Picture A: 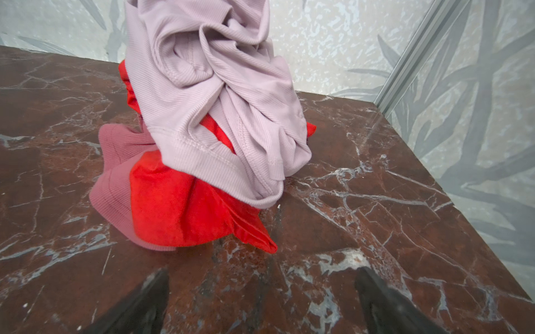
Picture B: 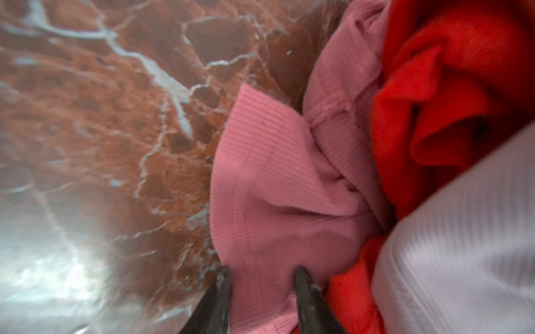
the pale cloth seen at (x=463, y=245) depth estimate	5cm
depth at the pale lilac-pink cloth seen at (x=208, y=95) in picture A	16cm
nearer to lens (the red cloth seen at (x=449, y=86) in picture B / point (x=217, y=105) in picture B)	the red cloth seen at (x=449, y=86) in picture B
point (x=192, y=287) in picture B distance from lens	9cm
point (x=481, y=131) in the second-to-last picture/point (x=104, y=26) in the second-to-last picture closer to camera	point (x=481, y=131) in the second-to-last picture
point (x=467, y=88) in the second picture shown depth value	5cm
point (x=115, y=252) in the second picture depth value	7cm
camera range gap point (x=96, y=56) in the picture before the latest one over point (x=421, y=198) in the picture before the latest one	13cm
